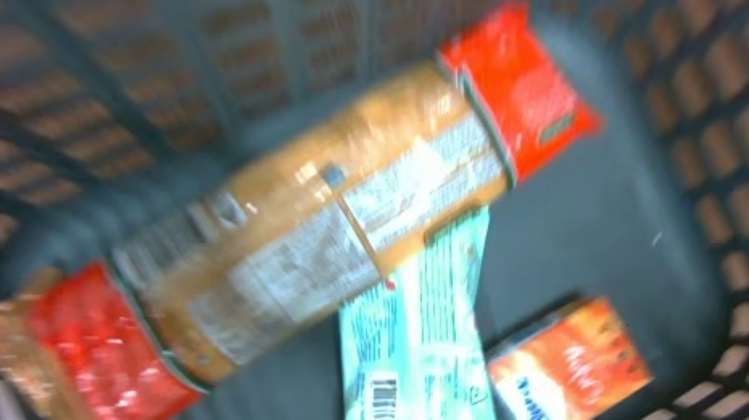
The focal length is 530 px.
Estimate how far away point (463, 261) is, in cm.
26.9
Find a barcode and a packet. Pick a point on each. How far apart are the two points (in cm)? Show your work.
Barcode: pixel (382, 390), depth ~ 25.5 cm
Packet: pixel (414, 377), depth ~ 25.7 cm
Offset across the image ~ 1.7 cm
Depth offset = 25.7 - 25.5 = 0.2 cm
Straight-line distance = sqrt(offset across the image**2 + depth offset**2) = sqrt(1.7**2 + 0.2**2) = 1.7 cm
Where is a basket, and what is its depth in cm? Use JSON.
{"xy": [740, 213], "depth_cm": 27.4}
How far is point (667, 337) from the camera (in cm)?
30.8
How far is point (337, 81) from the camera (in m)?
0.262
